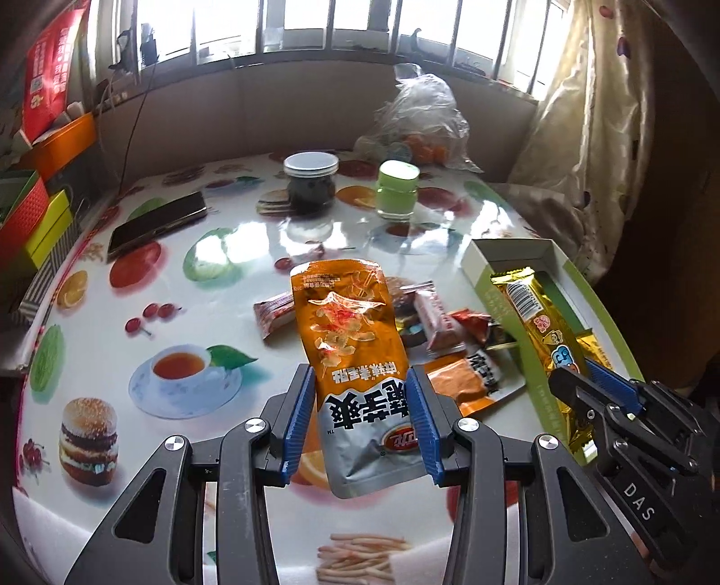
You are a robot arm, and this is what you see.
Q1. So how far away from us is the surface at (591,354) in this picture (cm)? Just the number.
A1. 20.4

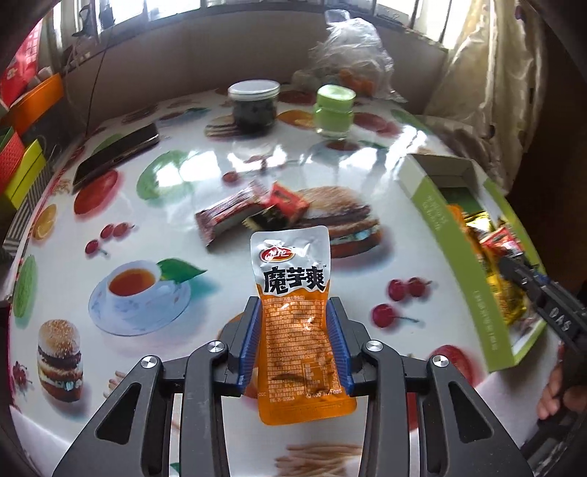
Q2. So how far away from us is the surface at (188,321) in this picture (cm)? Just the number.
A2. 14.3

